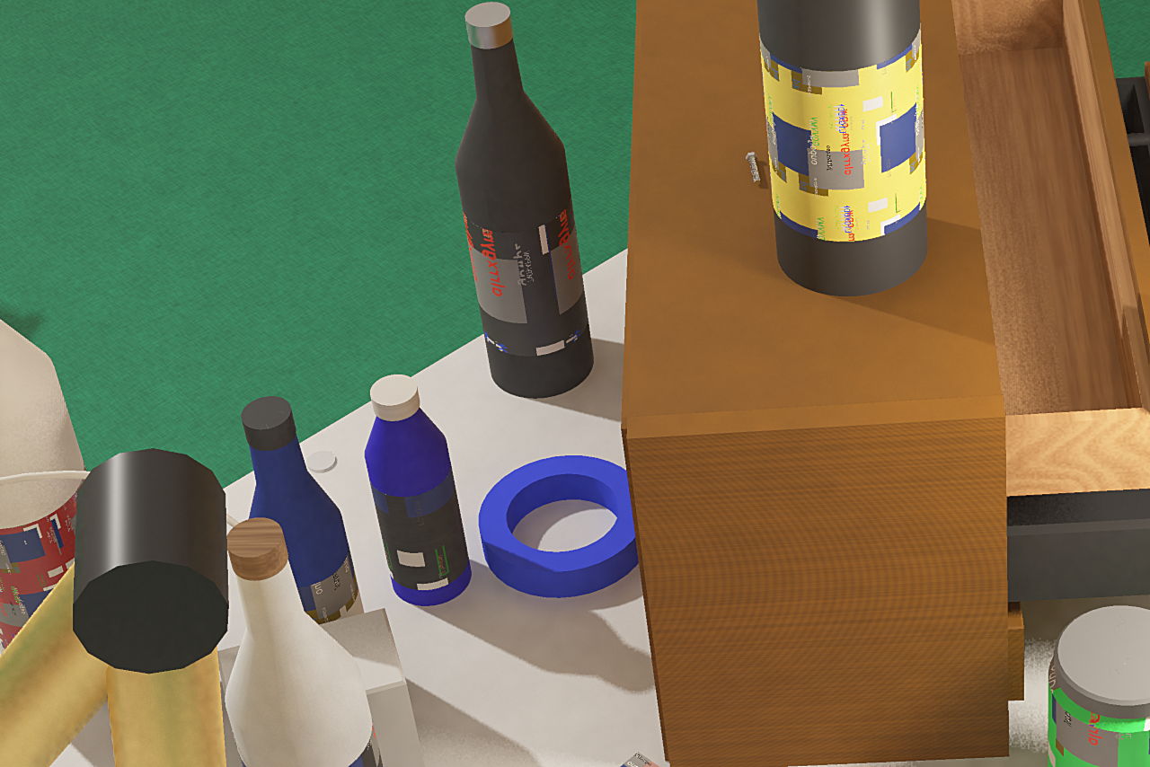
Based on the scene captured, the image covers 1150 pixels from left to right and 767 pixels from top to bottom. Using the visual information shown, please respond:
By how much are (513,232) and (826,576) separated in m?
0.41

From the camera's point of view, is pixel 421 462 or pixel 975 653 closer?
pixel 975 653

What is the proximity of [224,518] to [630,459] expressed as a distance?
32.4 cm

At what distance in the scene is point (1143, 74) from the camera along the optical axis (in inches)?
138.62

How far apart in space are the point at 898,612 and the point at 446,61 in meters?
2.29

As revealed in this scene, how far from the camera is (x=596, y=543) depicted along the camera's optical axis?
1.77m

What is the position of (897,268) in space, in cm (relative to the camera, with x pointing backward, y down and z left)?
(-153.7, -6.6, -18.5)

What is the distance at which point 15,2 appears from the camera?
3.98 meters

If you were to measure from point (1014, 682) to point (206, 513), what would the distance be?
616 millimetres

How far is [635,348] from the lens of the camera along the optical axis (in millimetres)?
1527

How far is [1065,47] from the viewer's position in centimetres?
182.6

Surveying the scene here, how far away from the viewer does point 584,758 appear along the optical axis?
1.66 m

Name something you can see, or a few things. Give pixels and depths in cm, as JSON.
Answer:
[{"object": "coin", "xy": [321, 461], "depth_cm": 189.8}]

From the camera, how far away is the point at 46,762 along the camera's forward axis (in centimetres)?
130.4

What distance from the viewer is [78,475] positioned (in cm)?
149.3

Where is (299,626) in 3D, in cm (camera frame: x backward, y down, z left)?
(-143.3, 13.0, 14.7)

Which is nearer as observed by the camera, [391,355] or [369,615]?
[369,615]

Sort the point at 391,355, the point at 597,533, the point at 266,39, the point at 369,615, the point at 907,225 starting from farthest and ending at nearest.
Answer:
1. the point at 266,39
2. the point at 391,355
3. the point at 597,533
4. the point at 369,615
5. the point at 907,225
